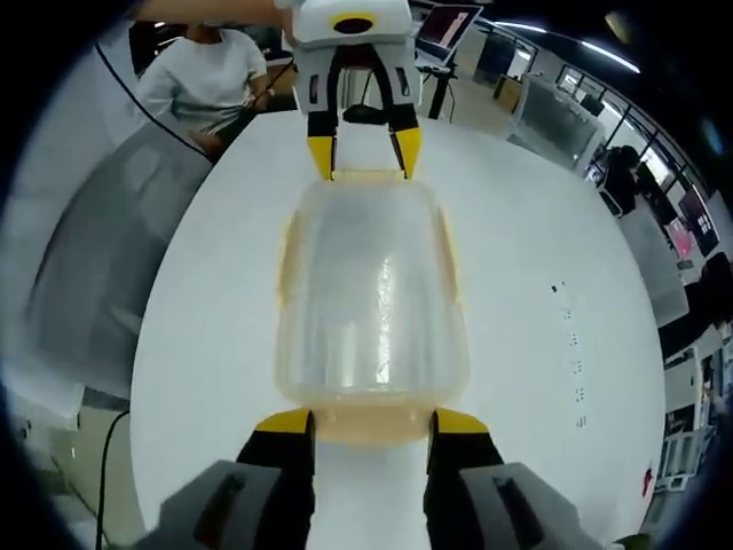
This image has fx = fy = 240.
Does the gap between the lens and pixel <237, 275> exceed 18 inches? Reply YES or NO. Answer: NO
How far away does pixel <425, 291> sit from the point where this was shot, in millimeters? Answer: 201 millimeters
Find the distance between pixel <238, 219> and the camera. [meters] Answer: 0.292 meters
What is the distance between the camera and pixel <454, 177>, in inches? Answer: 14.8 inches
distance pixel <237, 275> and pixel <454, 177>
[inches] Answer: 14.9 inches
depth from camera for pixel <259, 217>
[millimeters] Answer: 296 millimeters
